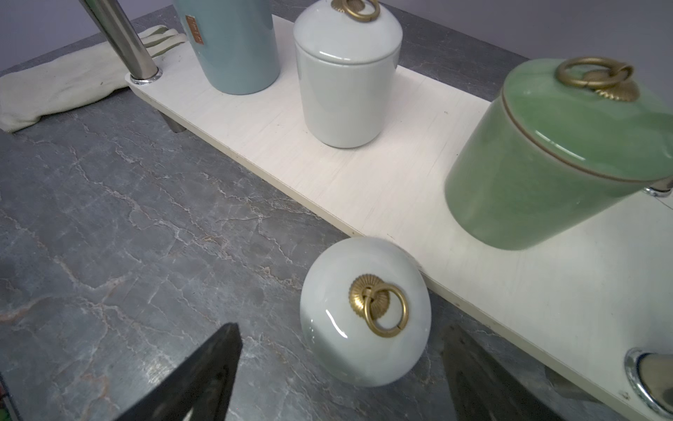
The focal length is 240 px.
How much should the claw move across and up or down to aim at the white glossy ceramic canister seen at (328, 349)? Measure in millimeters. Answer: left 6 mm and down 29 mm
